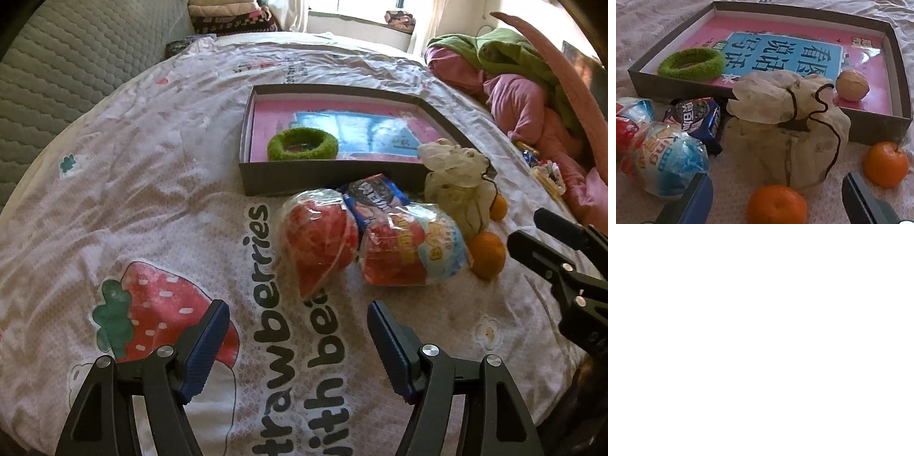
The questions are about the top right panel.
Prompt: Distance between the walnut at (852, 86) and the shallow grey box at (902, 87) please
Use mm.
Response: approx 59 mm

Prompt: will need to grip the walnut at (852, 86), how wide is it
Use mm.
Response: I'd estimate 35 mm.

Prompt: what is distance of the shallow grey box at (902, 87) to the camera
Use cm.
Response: I'd estimate 25.3 cm.

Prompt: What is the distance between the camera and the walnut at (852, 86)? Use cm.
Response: Maybe 25.1 cm.

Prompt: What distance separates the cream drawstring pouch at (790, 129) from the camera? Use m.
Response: Roughly 0.181 m from the viewpoint.

